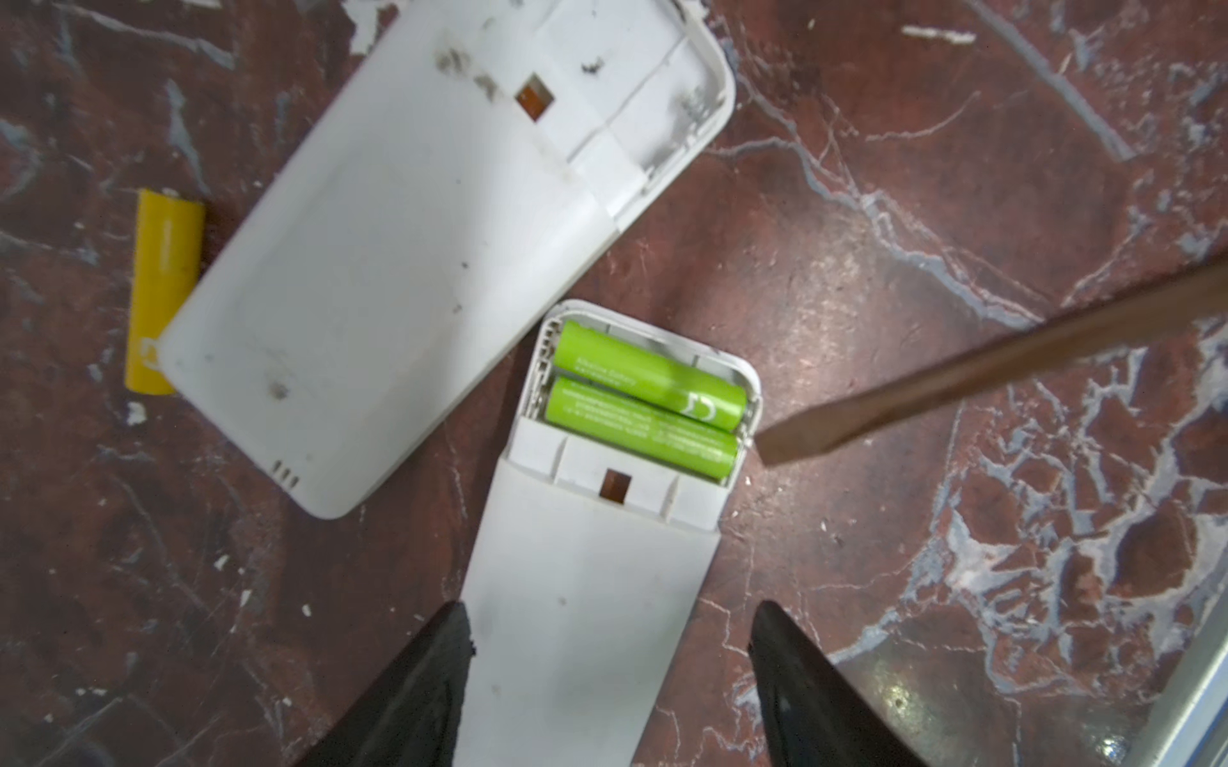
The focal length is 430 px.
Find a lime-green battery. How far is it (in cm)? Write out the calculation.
Pixel: (624, 422)
Opposite edges: (549, 396), (735, 460)
Size in pixels = sqrt((735 - 549)^2 + (460 - 396)^2) = 197 px
Actual size ≈ 4.3 cm
Depth = focal length * actual size / size in pixels = 430 * 4.3 / 197 = 9.4 cm
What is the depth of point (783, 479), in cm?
11.1
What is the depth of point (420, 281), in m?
0.085
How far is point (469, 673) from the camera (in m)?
0.101
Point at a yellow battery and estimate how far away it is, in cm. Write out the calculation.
Pixel: (168, 216)
Opposite edges: (155, 394), (172, 197)
Size in pixels = sqrt((172 - 155)^2 + (394 - 197)^2) = 198 px
Actual size ≈ 4.2 cm
Depth = focal length * actual size / size in pixels = 430 * 4.2 / 198 = 9.1 cm
